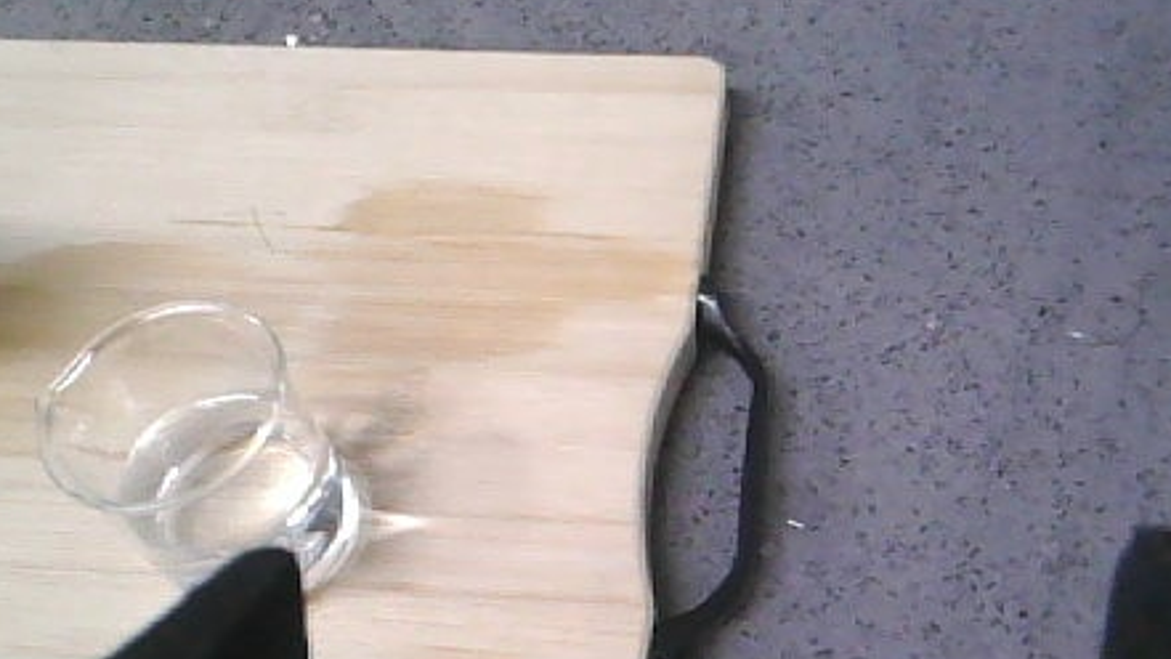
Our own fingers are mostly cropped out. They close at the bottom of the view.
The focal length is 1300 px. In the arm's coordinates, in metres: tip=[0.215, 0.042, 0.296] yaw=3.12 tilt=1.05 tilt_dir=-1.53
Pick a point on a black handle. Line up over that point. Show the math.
Black handle: pixel (678, 631)
Going straight down, the gripper lands: below the image
Offset right in the image ≈ -0.029 m
Offset up in the image ≈ 0.075 m
Image right, in the arm's axes = (cos(yaw), sin(yaw)) = (cos(3.12), sin(3.12)) = (-1.000, 0.022)
Image up, in the arm's axes = (-sin(yaw), cos(yaw)) = (-0.022, -1.000)
Move = offset right × image right + offset up × image up = -0.029 × (-1.000, 0.022) + 0.075 × (-0.022, -1.000) = (0.027, -0.076) m
New position = tip + move = (0.215, 0.042) + (0.027, -0.076) = (0.242, -0.034) m
Distance to move = √(0.027² + (-0.076)²) = 0.081 m
Lined up before moving (within 0.02 m)? 0.081 ≥ 0.02, so no
